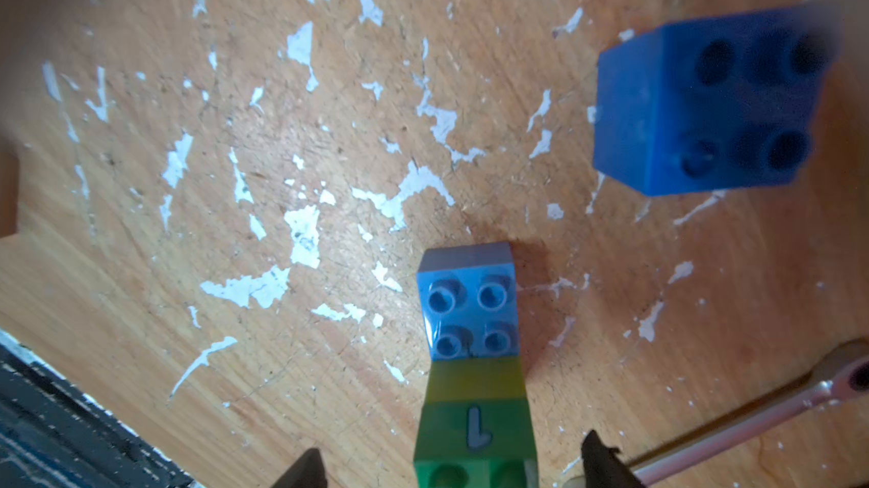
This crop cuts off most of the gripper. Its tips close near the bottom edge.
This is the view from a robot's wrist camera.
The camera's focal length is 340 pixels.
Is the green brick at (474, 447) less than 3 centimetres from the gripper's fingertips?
yes
